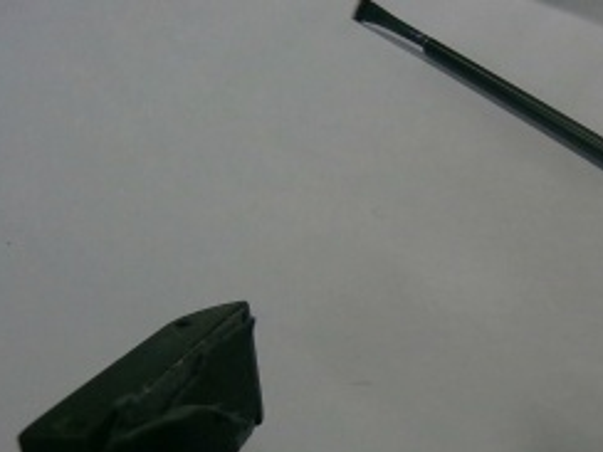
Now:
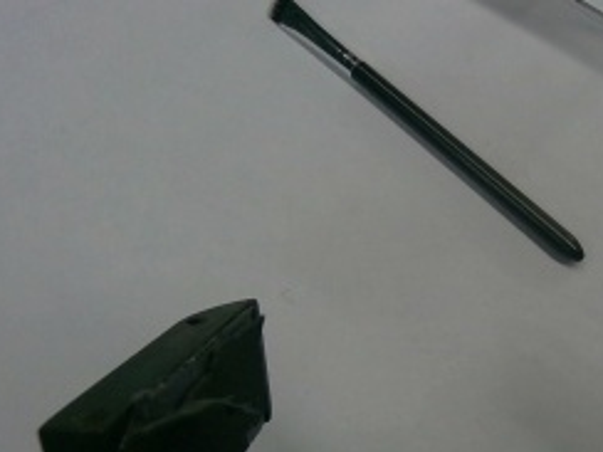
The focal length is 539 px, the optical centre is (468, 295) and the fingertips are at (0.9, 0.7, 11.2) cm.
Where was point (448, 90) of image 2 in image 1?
[504, 56]
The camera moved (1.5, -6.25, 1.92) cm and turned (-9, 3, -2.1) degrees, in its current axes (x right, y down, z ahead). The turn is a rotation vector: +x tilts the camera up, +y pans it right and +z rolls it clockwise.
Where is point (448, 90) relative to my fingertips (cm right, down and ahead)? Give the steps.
In image 1: (504, 56)
Lens distortion: small
Without the rotation = (504, 56) rotated by (9, -3, 2.1) degrees = (489, -52)
Parallax in y = -52 - 90 = -142 px
Pixels from centre = -52 - 295 = -347 px
Depth = (focal length * move down - pixels from centre * move ahead) / parallax = (539 * (-6.25) - (-347) * 1.92) / (-142) = (-3368.75 - (-666.24)) / (-142) = -2702.51 / (-142) = 19.0 cm
Right of the camera = (x - centre x) * depth / focal length = (448 - 468) * 19.0 / 539 = -0.7 cm
Down from the camera = (y - centre y) * depth / focal length = (90 - 295) * 19.0 / 539 = -7.2 cm
Offset = (right, down, depth) - fingertips = (-0.7, -7.2, 19.0) - (0.9, 0.7, 11.2) = (-1.6, -7.9, 7.8) cm
Is that point where the fingertips would close? no
